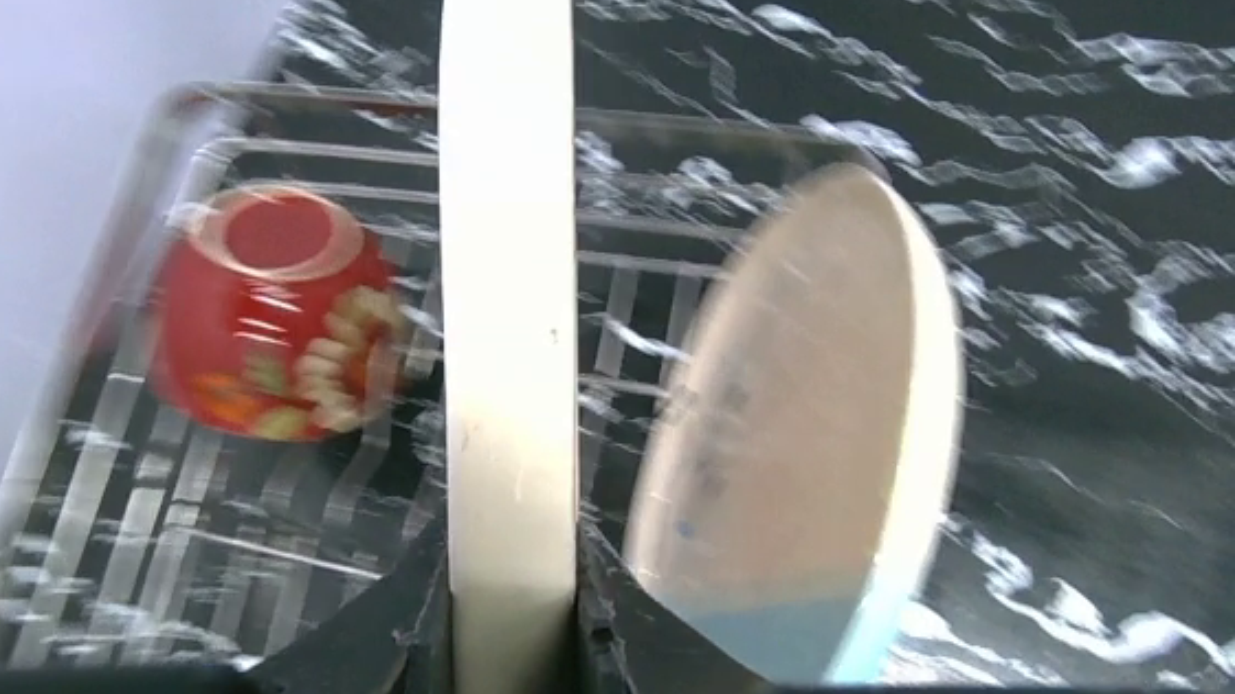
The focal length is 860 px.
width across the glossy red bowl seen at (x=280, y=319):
9.6 centimetres.
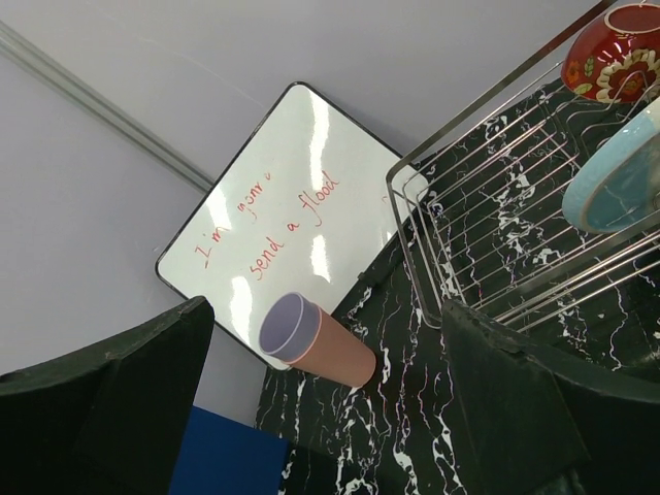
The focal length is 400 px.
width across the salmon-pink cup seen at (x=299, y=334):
7.5 centimetres.
